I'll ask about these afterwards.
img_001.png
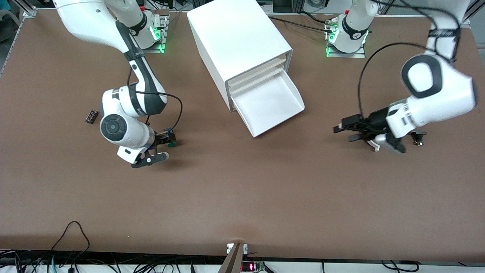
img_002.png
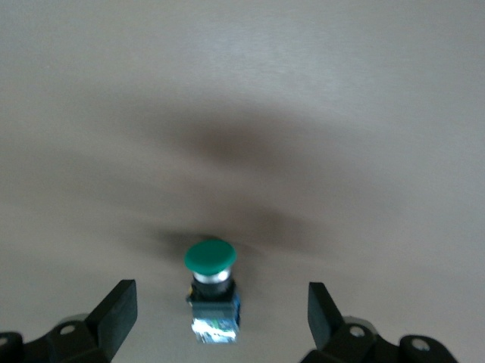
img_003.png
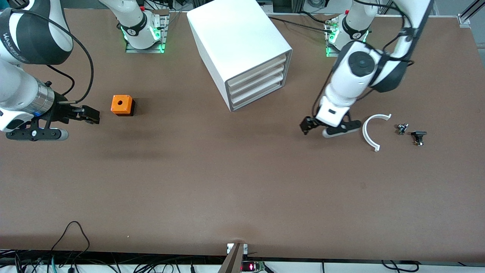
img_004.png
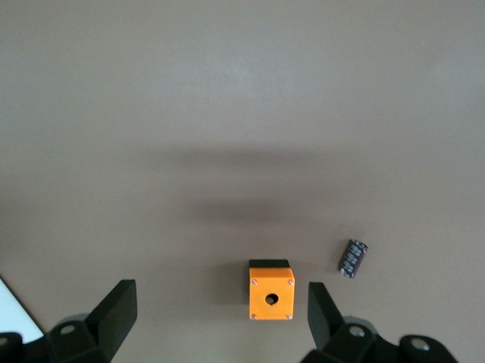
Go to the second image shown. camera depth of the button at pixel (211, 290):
21.6 cm
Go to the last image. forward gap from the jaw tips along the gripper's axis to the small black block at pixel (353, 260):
32.9 cm
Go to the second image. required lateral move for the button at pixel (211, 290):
Left
